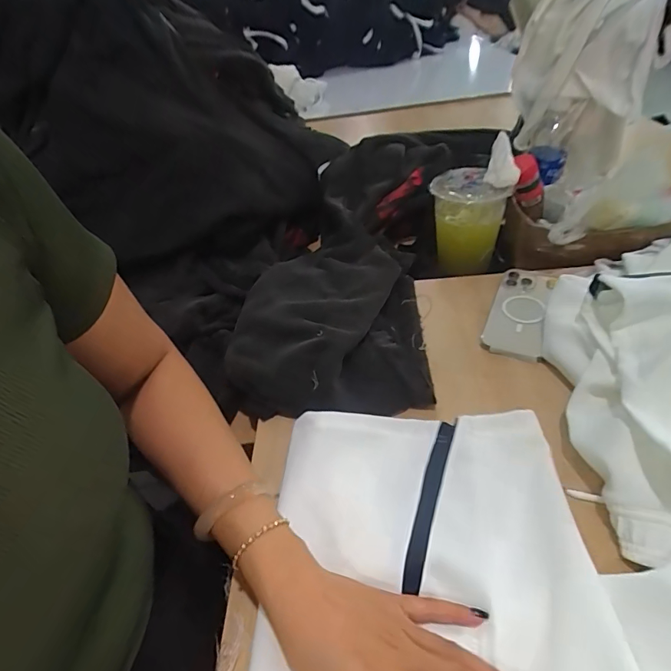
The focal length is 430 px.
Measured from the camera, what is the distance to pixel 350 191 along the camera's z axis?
70.3cm

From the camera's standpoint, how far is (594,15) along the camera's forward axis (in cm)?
67.8

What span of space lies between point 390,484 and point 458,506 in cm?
6.3

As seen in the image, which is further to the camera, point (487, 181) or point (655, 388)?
point (487, 181)

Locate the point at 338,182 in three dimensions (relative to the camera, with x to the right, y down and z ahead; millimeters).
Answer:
(6, -261, 732)

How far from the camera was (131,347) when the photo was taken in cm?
34.9

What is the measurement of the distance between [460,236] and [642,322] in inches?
11.46

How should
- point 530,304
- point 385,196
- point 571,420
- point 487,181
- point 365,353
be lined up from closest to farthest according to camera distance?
1. point 571,420
2. point 365,353
3. point 530,304
4. point 487,181
5. point 385,196

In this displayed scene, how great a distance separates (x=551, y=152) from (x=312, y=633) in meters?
0.77

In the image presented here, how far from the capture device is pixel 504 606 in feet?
1.02

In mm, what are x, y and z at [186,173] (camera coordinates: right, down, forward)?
(-207, -225, 594)

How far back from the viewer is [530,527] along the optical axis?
0.35 metres

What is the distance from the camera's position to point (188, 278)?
2.064 ft

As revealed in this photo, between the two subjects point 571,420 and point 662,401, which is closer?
point 662,401

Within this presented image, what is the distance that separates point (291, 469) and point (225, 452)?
0.237ft

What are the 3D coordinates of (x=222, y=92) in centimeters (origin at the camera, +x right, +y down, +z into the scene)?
(-17.7, -38.0, 67.2)

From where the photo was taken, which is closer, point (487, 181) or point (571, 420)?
point (571, 420)

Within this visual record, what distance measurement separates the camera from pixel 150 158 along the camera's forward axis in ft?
1.93

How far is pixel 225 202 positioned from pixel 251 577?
486 millimetres

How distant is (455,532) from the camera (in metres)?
0.35

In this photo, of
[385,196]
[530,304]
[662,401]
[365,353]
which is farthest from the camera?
[385,196]

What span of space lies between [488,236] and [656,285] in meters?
0.25

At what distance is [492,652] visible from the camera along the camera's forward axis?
0.29m
